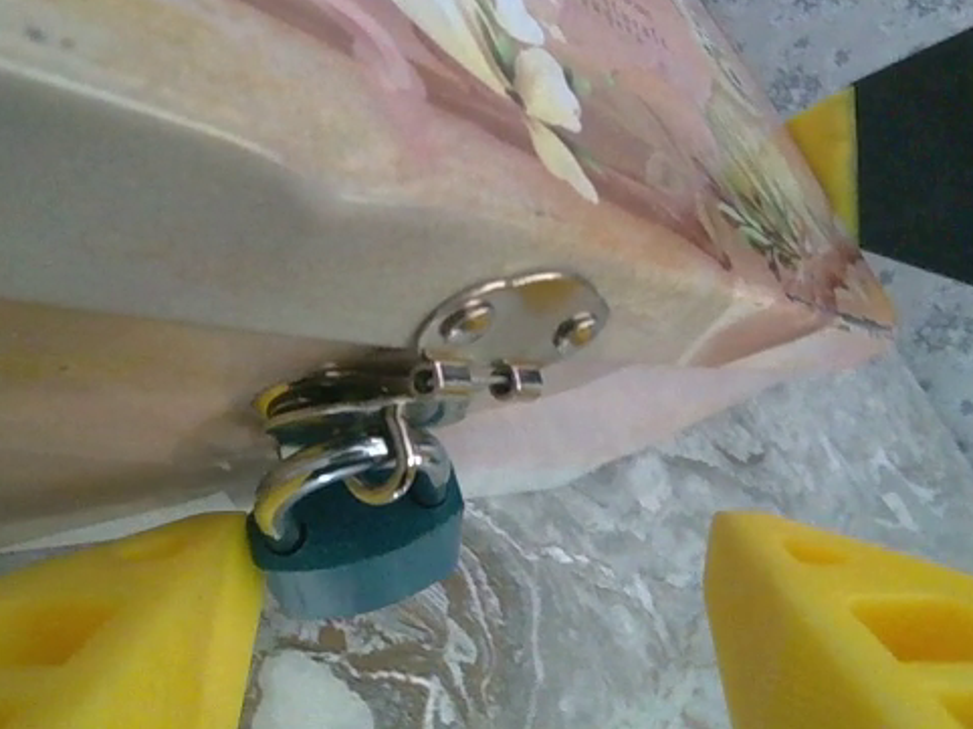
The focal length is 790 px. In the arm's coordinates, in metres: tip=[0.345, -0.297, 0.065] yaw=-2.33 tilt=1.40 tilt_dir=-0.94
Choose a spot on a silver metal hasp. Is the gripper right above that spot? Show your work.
Silver metal hasp: pixel (495, 328)
Going straight down, the gripper lands at: (467, 553)
Offset right in the image ~ -0.025 m (as if seen from straight overhead; perspective puts the point's pixel right of the landing spot)
Offset up in the image ~ 0.003 m
Image right, in the arm's axes = (cos(yaw), sin(yaw)) = (cos(-2.33), sin(-2.33)) = (-0.688, -0.725)
Image up, in the arm's axes = (-sin(yaw), cos(yaw)) = (0.725, -0.688)
Move = offset right * image right + offset up * image up = -0.025 * (-0.688, -0.725) + 0.003 * (0.725, -0.688) = (0.019, 0.016) m
New position = tip + move = (0.345, -0.297) + (0.019, 0.016) = (0.364, -0.281) m
Distance to move = sqrt(0.019**2 + 0.016**2) = 0.025 m
Lined up (within 0.02 m)? 0.025 >= 0.02, so no
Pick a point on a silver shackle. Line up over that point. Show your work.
Silver shackle: pixel (297, 481)
Going straight down, the gripper lands at: (467, 553)
Offset right in the image ~ -0.026 m
Offset up in the image ~ -0.002 m
Image right, in the arm's axes = (cos(yaw), sin(yaw)) = (cos(-2.33), sin(-2.33)) = (-0.688, -0.725)
Image up, in the arm's axes = (-sin(yaw), cos(yaw)) = (0.725, -0.688)
Move = offset right * image right + offset up * image up = -0.026 * (-0.688, -0.725) + (-0.002) * (0.725, -0.688) = (0.016, 0.020) m
New position = tip + move = (0.345, -0.297) + (0.016, 0.020) = (0.361, -0.277) m
Distance to move = sqrt(0.016**2 + 0.020**2) = 0.026 m
Lined up to begin with (within 0.02 m)? 0.026 >= 0.02, so no
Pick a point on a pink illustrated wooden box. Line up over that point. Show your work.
Pink illustrated wooden box: pixel (223, 75)
Going straight down, the gripper lands at: (467, 553)
Offset right in the image ~ -0.057 m
Offset up in the image ~ -0.008 m (as if seen from straight overhead; perspective puts the point's pixel above the landing spot)
Image right, in the arm's axes = (cos(yaw), sin(yaw)) = (cos(-2.33), sin(-2.33)) = (-0.688, -0.725)
Image up, in the arm's axes = (-sin(yaw), cos(yaw)) = (0.725, -0.688)
Move = offset right * image right + offset up * image up = -0.057 * (-0.688, -0.725) + (-0.008) * (0.725, -0.688) = (0.033, 0.047) m
New position = tip + move = (0.345, -0.297) + (0.033, 0.047) = (0.378, -0.250) m
Distance to move = sqrt(0.033**2 + 0.047**2) = 0.057 m
Lined up to begin with (within 0.02 m)? 0.057 >= 0.02, so no
